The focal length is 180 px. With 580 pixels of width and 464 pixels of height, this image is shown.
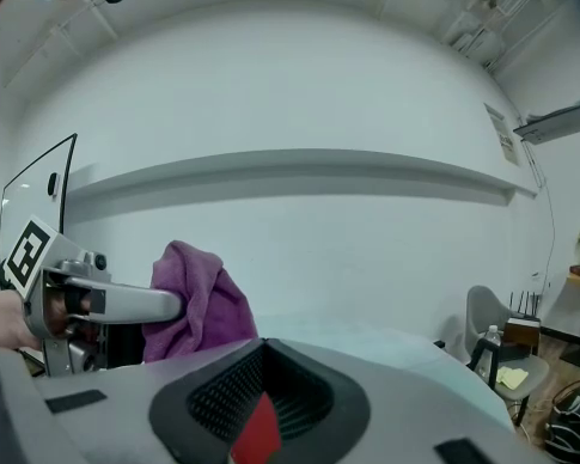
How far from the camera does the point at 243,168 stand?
82.9cm

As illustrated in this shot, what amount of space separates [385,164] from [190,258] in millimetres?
1010

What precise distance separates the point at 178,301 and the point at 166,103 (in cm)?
103.9

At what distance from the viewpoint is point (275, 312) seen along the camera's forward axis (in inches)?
31.54

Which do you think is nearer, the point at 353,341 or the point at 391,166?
the point at 353,341

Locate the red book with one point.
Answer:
[257,444]

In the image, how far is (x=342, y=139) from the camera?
739 millimetres

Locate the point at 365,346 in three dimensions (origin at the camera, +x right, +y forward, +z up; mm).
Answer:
(241, 484, -347)

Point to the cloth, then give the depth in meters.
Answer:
(203, 301), 0.134 meters

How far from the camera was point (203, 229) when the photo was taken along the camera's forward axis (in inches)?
31.39

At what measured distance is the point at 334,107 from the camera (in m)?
0.758

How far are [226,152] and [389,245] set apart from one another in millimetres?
883

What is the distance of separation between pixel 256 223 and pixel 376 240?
59.6 cm

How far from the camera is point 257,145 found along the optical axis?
69.6cm

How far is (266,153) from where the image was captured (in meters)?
0.720

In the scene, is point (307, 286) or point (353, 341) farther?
point (307, 286)

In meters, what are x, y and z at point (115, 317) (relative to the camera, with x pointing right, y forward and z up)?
(-0.132, 0.092, -0.064)

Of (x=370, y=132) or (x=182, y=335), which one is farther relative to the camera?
(x=370, y=132)

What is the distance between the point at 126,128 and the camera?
0.652m
